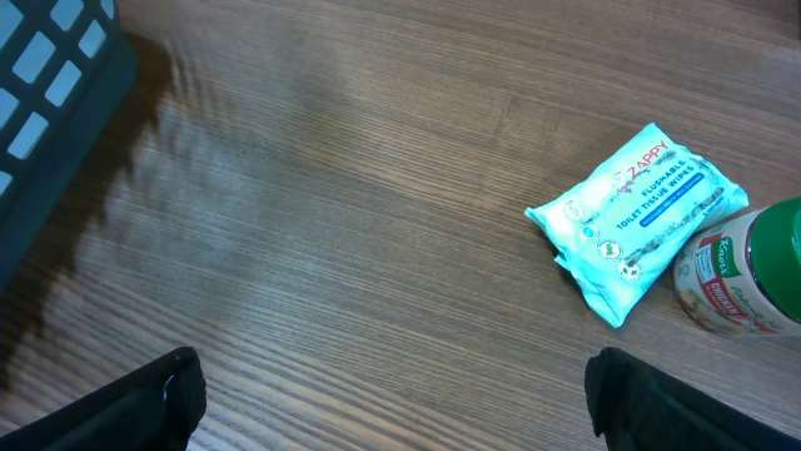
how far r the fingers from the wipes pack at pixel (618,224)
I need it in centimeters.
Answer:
20.2 cm
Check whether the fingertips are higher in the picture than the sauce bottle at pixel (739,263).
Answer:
no
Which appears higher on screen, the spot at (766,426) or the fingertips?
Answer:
the fingertips
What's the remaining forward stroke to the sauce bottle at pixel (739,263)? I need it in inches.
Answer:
4.2 in
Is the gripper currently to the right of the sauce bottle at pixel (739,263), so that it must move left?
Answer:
no
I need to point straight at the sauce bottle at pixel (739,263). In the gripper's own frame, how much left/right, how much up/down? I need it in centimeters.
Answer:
right: 17.3 cm, then down: 3.5 cm
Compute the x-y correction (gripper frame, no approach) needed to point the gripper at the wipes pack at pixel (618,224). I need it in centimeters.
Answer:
right: 13.2 cm, then down: 3.4 cm
